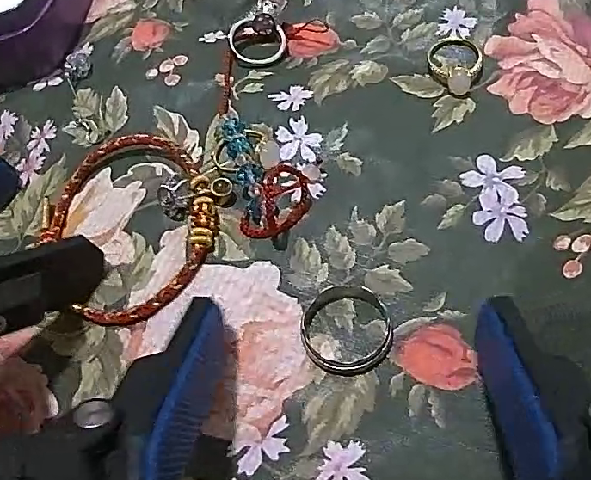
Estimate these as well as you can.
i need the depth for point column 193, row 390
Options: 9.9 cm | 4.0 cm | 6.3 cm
9.9 cm
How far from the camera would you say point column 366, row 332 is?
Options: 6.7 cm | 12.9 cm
12.9 cm
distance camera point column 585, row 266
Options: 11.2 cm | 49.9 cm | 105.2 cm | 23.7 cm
11.2 cm
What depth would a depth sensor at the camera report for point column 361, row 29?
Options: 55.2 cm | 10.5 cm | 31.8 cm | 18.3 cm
18.3 cm
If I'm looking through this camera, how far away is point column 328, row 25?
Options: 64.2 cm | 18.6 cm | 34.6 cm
18.6 cm
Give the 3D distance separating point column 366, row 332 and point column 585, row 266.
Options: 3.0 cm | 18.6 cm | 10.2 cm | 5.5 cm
5.5 cm
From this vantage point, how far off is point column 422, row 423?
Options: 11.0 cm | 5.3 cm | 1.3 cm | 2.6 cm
11.0 cm
